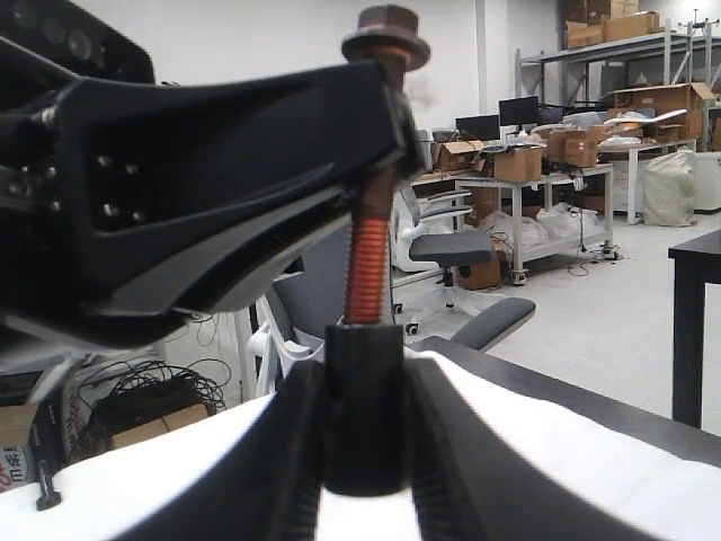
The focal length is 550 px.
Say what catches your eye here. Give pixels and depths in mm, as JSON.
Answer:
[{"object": "black sleeve", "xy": [363, 428], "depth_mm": 106}]

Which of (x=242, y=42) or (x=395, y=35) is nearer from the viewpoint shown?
(x=395, y=35)

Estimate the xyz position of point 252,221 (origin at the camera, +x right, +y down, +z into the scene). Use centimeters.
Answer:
(-2.3, -0.5, 11.8)

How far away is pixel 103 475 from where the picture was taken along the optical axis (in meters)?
0.58

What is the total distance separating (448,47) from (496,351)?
408.1cm

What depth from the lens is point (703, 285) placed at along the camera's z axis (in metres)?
1.29

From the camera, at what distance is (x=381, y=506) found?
0.49m

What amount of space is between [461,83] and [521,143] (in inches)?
107.26

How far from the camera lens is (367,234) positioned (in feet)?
0.39

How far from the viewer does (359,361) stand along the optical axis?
0.11 m

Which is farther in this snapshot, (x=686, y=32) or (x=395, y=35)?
(x=686, y=32)

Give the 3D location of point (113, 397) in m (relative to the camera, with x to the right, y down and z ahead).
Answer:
(-0.859, 0.530, 1.931)

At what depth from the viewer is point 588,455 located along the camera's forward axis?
538 millimetres

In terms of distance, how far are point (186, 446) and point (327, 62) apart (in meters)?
4.75

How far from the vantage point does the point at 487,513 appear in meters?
0.07

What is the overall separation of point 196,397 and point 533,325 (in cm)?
169.8

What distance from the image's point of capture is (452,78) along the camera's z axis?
19.027 ft

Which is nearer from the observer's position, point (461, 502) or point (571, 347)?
point (461, 502)
